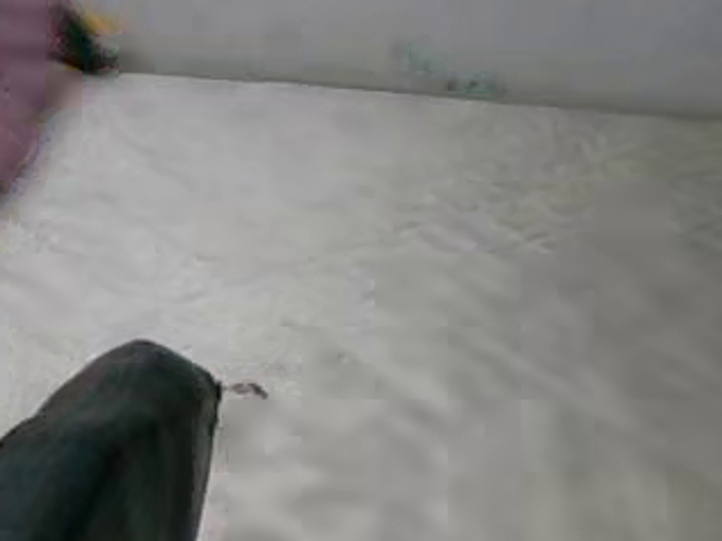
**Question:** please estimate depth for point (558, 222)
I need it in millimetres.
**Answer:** Depth: 1038mm.

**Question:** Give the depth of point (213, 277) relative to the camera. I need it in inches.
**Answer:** I'd say 35.6in.

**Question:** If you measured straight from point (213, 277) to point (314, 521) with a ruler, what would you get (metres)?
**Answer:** Approximately 0.343m.

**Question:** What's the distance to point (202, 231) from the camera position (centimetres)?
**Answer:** It's about 98.4cm away.

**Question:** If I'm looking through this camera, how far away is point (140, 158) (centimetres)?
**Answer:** Looks like 114.6cm.

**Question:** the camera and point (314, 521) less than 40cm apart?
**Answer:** no

